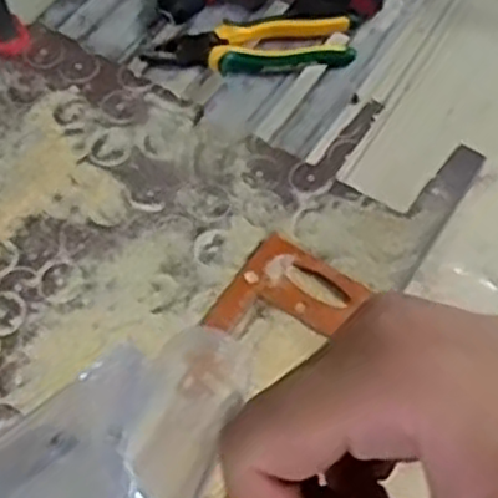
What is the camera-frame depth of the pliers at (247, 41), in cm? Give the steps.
Edges: (139, 55), (355, 51)
Real size across the line of sight: about 20.1 cm
Size in the image = sqrt((355 - 139)^2 + (55 - 51)^2) = 216 px
Focal length: about 850 px
Depth = focal length * real size / size in the image = 850 * 20.1 / 216 = 79.1 cm
